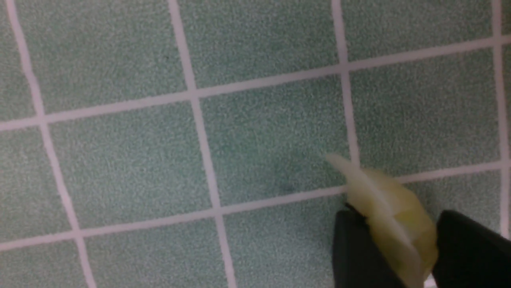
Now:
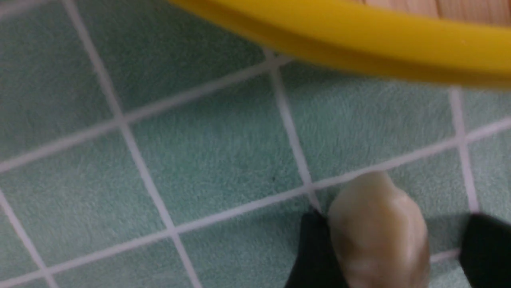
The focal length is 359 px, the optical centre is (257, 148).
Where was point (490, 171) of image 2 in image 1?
out of view
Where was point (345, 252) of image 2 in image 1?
moved
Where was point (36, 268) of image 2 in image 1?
out of view
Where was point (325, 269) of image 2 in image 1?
on the gripper
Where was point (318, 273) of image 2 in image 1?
on the gripper
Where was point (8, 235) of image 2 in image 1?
out of view
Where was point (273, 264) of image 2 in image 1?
out of view
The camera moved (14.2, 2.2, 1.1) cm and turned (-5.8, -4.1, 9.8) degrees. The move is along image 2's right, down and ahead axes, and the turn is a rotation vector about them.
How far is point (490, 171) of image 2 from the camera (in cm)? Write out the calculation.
Match in image 1: out of view, so can't triangulate
Estimated depth ~ 11.9 cm
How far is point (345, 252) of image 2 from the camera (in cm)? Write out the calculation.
Match in image 1: it moved, so can't triangulate
Estimated depth ~ 11.1 cm
